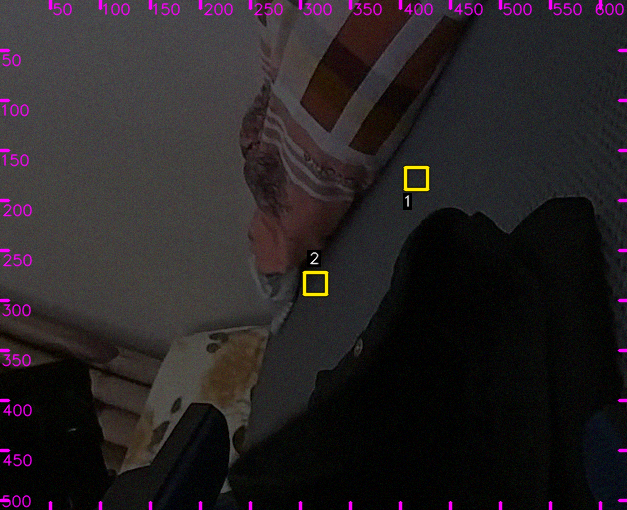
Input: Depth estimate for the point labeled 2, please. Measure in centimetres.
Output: Around 79.7 centimeters
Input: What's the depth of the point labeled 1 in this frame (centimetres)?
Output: Around 50.9 centimeters
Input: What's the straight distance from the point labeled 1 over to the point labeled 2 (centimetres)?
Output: Around 32.0 centimeters
